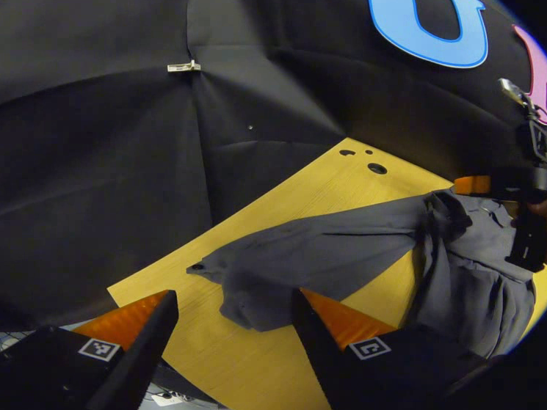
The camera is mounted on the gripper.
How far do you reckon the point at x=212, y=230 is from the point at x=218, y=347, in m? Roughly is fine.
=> 0.20 metres
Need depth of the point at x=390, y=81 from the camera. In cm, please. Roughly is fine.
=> 46 centimetres
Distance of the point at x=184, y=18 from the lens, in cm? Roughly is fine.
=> 40 centimetres
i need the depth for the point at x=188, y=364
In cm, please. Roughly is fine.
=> 18 centimetres
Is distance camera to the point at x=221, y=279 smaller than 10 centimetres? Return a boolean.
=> False
